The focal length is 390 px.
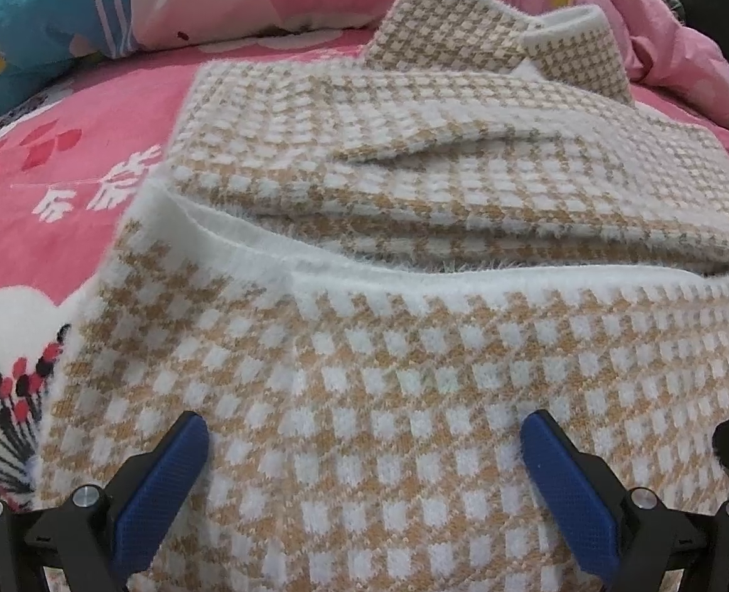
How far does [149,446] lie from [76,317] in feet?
0.163

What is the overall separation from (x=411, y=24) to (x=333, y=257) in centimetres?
23.3

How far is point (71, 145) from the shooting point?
0.240m

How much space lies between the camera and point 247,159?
147 mm

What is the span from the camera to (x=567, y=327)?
10.8 cm

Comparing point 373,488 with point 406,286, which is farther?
point 406,286

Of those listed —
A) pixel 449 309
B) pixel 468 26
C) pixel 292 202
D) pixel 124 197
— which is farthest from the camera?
pixel 468 26

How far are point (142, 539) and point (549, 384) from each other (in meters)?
0.113

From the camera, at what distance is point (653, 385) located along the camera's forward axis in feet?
0.328

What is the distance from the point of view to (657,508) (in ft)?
0.178

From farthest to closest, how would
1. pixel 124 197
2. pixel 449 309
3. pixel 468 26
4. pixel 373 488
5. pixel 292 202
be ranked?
pixel 468 26 > pixel 124 197 > pixel 292 202 > pixel 449 309 > pixel 373 488

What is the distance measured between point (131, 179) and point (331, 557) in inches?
8.79

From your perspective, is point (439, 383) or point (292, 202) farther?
point (292, 202)

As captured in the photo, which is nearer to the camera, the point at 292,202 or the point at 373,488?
the point at 373,488

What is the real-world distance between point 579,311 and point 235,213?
0.126 metres

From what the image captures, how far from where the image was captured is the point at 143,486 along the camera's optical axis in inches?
2.68

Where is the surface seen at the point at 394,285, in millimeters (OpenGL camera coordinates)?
(10, 3, -122)

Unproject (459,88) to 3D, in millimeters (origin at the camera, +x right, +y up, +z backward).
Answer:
(58, 125, -204)

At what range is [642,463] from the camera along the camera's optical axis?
0.287ft

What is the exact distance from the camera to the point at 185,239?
12.0 cm

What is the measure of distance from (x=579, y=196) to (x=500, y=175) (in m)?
0.034

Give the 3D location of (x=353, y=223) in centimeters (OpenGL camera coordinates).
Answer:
(-0.4, 2.7, -14.1)

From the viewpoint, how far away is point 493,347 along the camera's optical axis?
10.7cm
